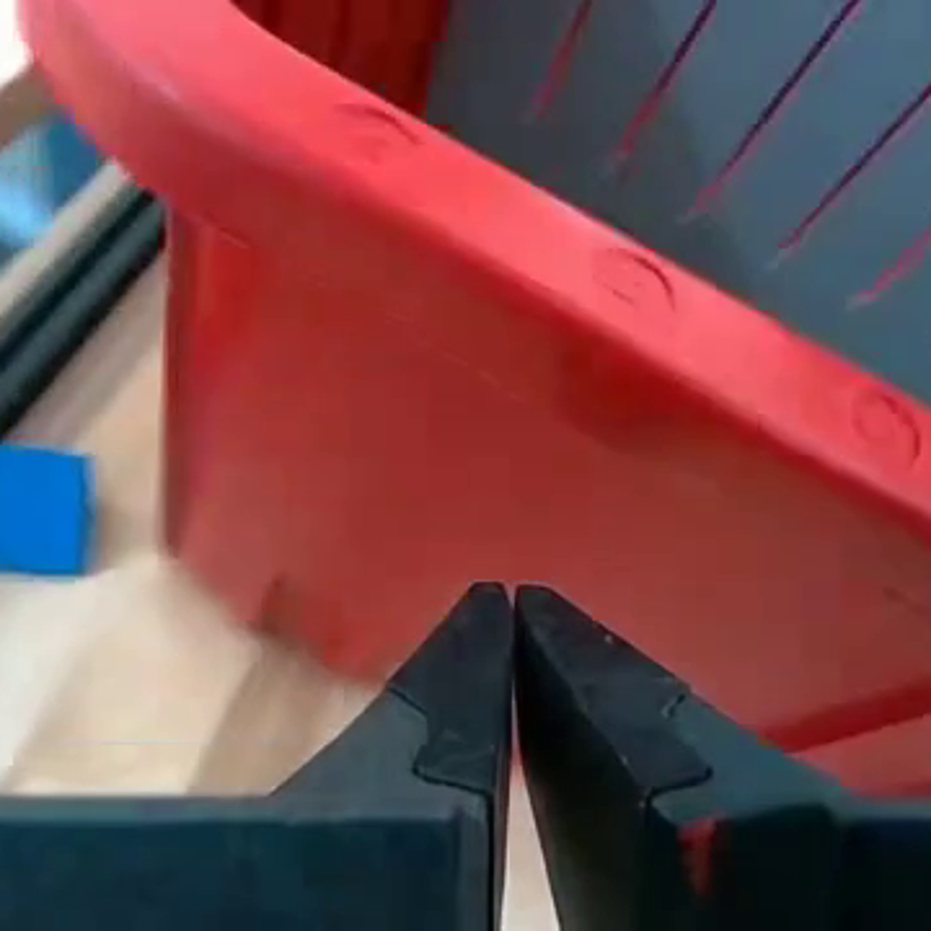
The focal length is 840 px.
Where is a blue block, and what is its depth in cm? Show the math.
Pixel: (32, 487)
Endpoints: (32, 448), (32, 572)
Span in the image = 572 - 448 = 124 px
Physical span ~ 3.9 cm
Depth = focal length * physical span / span in the image = 840 * 3.9 / 124 = 26.4 cm
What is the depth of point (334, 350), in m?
0.139
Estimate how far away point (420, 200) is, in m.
0.092
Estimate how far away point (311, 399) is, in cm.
15.4
